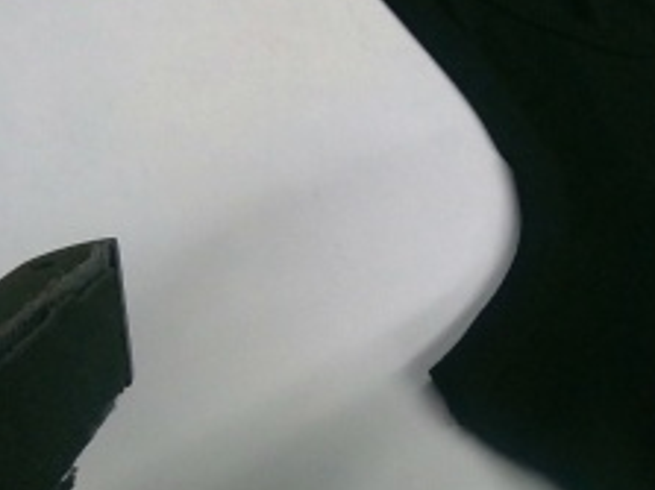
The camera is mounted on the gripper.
| sensor-to-point at (10, 107) distance | 20.6 centimeters |
| depth reading for the point at (142, 438) | 15.8 centimeters |
| camera distance difference the point at (433, 80) vs the point at (192, 286) | 5.7 centimeters |
| closer to viewer the point at (577, 377) vs the point at (447, 174) | The point at (577, 377) |
